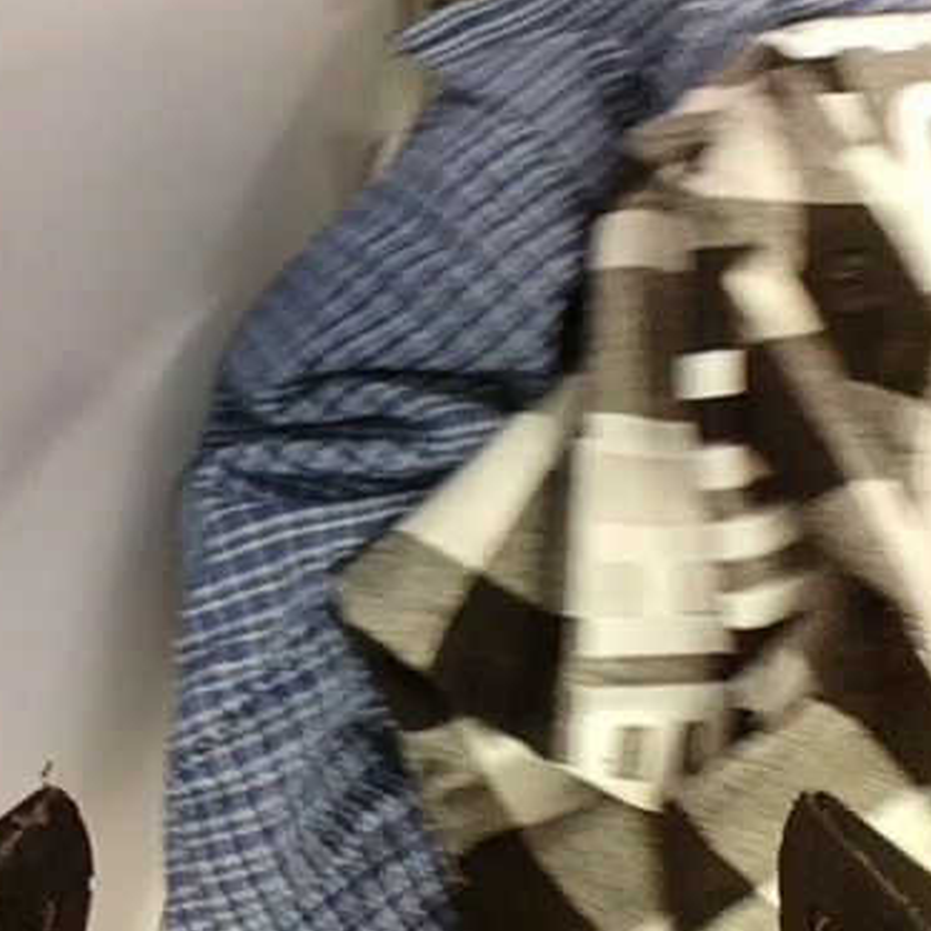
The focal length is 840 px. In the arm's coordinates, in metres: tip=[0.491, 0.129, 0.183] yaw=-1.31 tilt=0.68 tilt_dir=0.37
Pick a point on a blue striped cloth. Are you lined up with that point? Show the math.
Blue striped cloth: at (329, 491)
Going straight down, the gripper lands at: (468, 751)
Error right in the image ≈ -0.031 m
Error up in the image ≈ 0.059 m
Image right, in the arm's axes = (cos(yaw), sin(yaw)) = (cos(-1.31), sin(-1.31)) = (0.258, -0.966)
Image up, in the arm's axes = (-sin(yaw), cos(yaw)) = (0.966, 0.258)
Move = error right × image right + error up × image up = -0.031 × (0.258, -0.966) + 0.059 × (0.966, 0.258) = (0.049, 0.045) m
Target = tip + move = (0.491, 0.129) + (0.049, 0.045) = (0.540, 0.174) m
Distance to move = √(0.049² + 0.045²) = 0.067 m
Lined up (within 0.02 m)? 0.067 ≥ 0.02, so no
